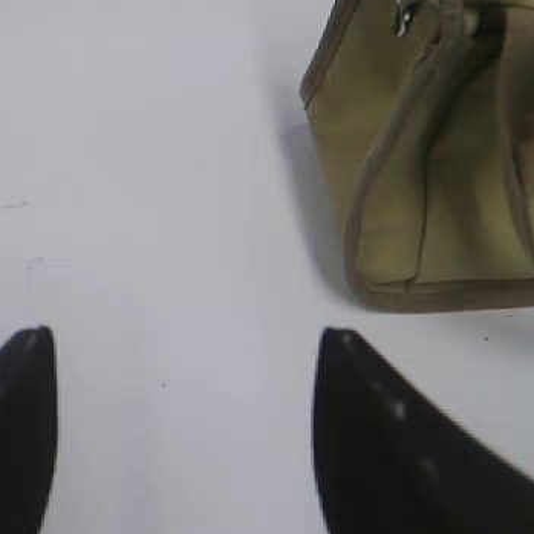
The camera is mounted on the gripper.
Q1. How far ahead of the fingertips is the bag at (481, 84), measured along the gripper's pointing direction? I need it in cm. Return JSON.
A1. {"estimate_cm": 9.0}

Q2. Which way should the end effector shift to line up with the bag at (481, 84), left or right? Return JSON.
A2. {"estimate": "right"}

